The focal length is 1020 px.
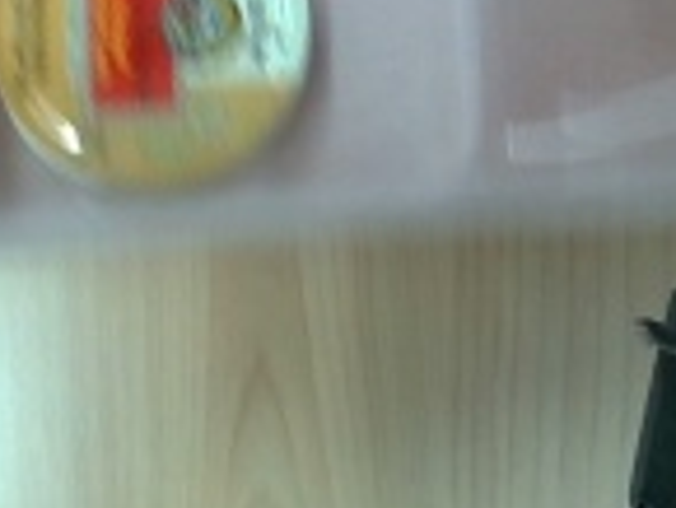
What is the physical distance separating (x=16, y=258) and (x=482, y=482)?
0.124 m

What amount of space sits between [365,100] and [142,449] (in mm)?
98

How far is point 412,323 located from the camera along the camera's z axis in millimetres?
248

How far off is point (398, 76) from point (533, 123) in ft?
0.106

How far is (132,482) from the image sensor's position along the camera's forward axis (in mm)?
239

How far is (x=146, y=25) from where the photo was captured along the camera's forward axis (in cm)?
22.6

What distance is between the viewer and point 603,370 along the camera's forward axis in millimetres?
256

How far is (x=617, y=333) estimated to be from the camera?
25.7 cm

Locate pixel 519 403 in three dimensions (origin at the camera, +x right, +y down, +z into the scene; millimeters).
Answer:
(42, 36, 253)

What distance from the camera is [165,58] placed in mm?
227

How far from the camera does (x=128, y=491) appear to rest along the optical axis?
0.784 feet

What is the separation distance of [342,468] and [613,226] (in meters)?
0.086

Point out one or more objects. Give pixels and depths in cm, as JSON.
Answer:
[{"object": "tin", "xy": [146, 20], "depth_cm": 22.6}]

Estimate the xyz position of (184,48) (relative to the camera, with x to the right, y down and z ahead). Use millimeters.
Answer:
(-35, -46, 228)

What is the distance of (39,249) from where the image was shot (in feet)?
0.768
